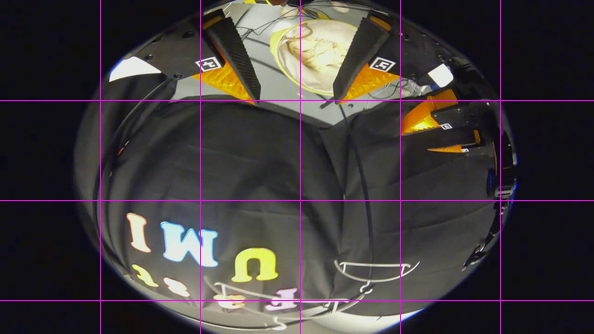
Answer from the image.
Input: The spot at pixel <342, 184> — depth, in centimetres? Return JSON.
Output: {"estimate_cm": 107.8}
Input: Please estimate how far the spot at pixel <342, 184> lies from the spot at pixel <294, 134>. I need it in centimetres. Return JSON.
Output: {"estimate_cm": 56.9}
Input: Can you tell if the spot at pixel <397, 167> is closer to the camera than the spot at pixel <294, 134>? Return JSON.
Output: {"estimate": true}
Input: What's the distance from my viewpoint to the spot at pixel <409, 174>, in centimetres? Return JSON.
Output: {"estimate_cm": 79.4}
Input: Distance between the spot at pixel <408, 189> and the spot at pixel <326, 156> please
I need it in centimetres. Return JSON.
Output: {"estimate_cm": 70.4}
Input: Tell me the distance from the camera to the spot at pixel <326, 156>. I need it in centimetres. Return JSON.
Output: {"estimate_cm": 119.0}
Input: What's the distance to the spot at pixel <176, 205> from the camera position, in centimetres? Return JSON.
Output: {"estimate_cm": 61.3}
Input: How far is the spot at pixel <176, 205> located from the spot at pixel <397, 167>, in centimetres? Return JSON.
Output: {"estimate_cm": 144.8}
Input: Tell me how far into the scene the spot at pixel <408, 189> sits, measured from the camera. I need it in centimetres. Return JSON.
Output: {"estimate_cm": 73.9}
